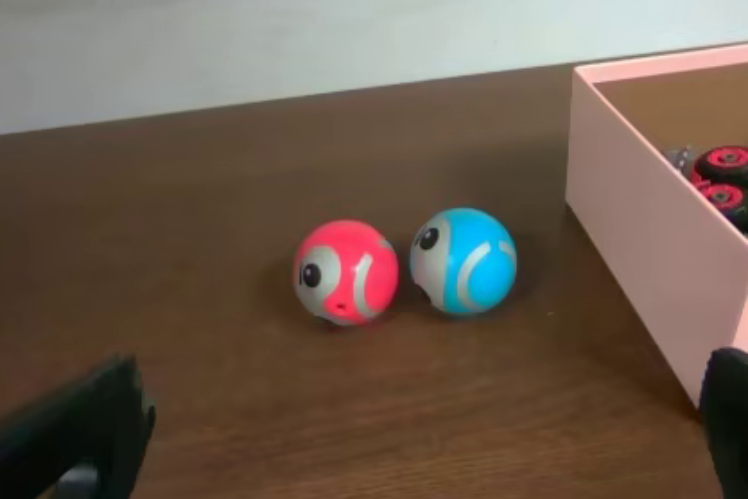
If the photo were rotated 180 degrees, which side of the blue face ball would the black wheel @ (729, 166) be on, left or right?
left
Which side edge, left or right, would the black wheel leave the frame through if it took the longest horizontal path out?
left
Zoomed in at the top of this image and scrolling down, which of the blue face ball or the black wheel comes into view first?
the black wheel
